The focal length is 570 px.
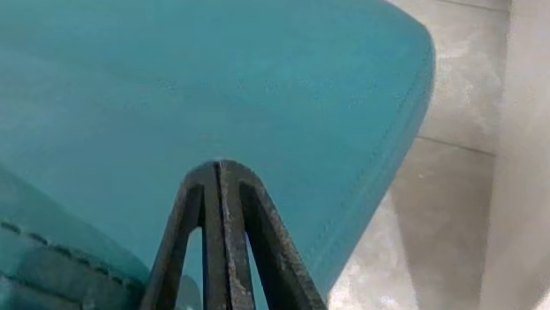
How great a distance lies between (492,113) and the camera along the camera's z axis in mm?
1262

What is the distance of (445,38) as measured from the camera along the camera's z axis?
1459 millimetres

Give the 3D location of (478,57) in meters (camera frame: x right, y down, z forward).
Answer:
(0.448, -0.214, 1.406)

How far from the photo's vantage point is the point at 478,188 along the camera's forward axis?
1.102 metres

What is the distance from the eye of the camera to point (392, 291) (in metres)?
0.918

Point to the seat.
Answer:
(134, 56)

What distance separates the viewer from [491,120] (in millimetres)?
1242

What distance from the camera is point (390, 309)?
896 mm

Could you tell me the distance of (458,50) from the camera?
4.679 ft

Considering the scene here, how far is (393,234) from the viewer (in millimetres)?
1004
